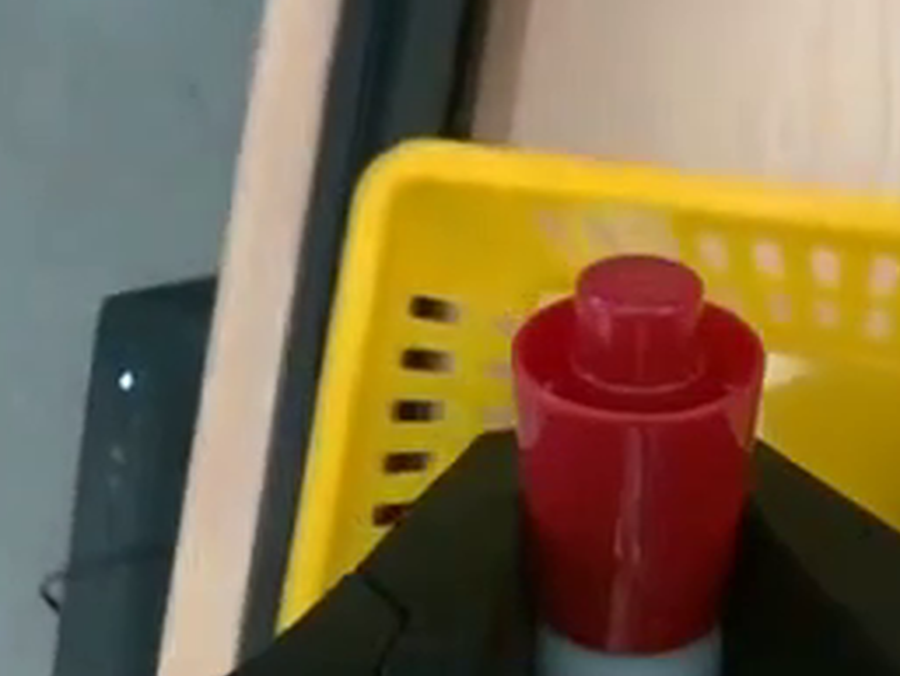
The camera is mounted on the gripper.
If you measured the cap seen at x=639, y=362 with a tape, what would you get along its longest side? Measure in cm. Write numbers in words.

Three centimetres

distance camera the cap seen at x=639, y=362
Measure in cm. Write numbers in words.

Eight centimetres

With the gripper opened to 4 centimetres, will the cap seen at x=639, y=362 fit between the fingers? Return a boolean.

True

